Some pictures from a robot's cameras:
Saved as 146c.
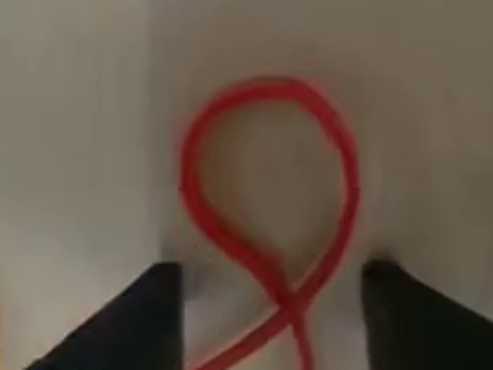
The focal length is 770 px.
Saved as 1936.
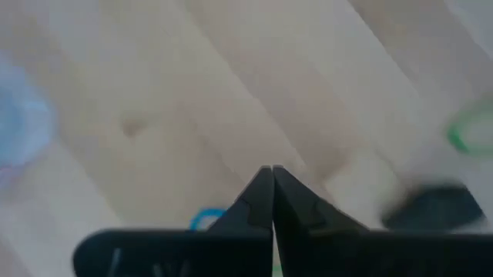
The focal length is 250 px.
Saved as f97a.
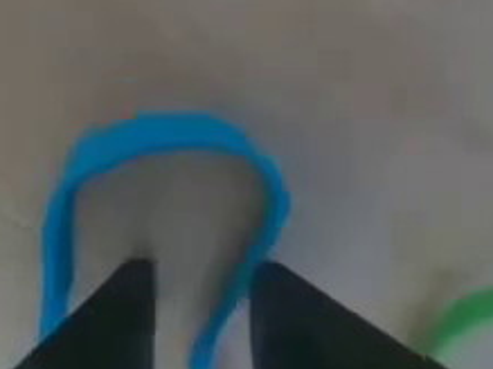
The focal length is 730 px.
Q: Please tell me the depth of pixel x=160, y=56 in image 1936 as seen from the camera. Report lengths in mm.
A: Maybe 185 mm.
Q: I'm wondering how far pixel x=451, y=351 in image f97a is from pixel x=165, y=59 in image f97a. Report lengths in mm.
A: It comes to 67 mm.
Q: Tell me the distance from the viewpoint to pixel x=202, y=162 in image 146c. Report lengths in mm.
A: 87 mm or so.
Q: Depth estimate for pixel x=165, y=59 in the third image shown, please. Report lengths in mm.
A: 88 mm.
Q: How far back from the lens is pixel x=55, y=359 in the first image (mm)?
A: It's roughly 75 mm from the lens.
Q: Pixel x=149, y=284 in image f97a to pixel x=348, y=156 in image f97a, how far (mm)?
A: approx 32 mm
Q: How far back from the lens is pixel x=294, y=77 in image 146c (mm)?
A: I'd estimate 81 mm.
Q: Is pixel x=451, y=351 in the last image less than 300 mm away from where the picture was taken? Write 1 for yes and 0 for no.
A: 1
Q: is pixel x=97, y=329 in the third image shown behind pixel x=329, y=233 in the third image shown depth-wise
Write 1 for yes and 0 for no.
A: 0
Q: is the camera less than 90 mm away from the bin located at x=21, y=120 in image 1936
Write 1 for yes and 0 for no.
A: 0
